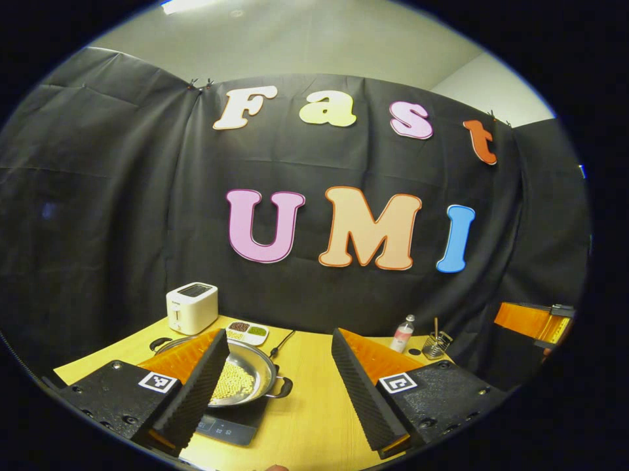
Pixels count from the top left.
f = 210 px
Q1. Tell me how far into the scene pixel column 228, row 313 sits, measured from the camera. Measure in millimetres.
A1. It's 779 millimetres away.

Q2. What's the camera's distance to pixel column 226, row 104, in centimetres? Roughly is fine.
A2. Roughly 73 centimetres.

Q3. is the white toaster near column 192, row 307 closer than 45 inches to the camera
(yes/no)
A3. yes

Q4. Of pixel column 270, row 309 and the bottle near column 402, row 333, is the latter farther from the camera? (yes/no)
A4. no

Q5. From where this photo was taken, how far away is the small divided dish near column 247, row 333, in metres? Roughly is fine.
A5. The camera is 0.66 metres from the small divided dish near column 247, row 333.

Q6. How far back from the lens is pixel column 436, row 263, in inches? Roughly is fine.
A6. I'd say 29 inches.

